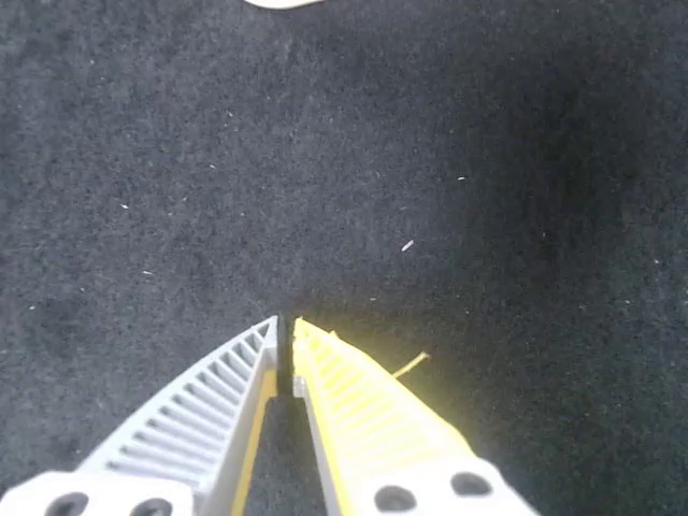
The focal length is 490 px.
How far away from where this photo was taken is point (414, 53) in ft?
0.474

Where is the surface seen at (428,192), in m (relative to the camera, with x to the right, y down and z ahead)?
(0.028, -0.017, 0.142)

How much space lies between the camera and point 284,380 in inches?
5.20

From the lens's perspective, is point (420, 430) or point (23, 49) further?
point (23, 49)

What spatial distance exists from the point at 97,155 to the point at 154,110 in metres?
0.021

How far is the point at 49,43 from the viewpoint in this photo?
142 millimetres

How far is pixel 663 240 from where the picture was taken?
5.68 inches

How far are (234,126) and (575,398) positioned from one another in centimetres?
12.5

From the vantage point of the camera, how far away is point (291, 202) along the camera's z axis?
14.1cm

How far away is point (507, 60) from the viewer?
145mm

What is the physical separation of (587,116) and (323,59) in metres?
0.080

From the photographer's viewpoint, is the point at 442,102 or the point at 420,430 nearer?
the point at 420,430

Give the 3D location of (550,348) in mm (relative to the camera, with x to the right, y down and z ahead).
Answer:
(62, 28, 139)

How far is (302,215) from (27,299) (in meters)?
0.081

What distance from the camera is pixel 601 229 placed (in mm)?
143

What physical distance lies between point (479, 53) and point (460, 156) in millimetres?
31

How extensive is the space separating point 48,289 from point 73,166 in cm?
3.6

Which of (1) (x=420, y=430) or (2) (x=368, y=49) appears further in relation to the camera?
(2) (x=368, y=49)

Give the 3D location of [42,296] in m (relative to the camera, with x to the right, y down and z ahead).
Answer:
(-0.081, 0.013, 0.138)

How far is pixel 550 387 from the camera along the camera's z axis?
0.139m

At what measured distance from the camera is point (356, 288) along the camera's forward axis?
140 millimetres
